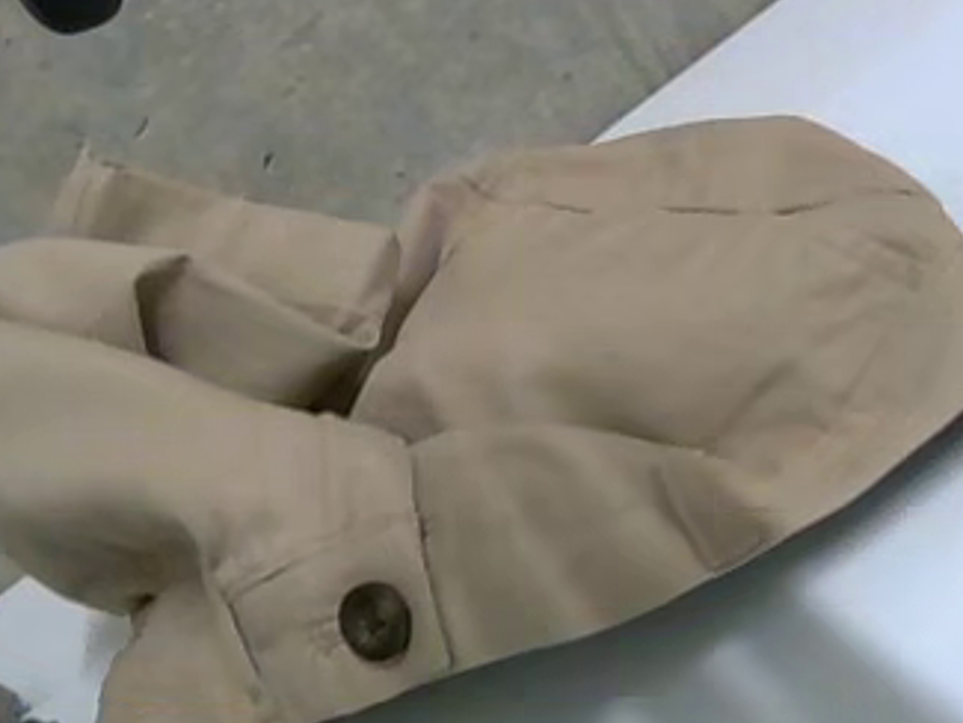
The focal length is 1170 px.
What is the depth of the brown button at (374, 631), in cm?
26.3
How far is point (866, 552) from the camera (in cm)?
26.4
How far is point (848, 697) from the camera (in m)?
0.235
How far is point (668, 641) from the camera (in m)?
0.276
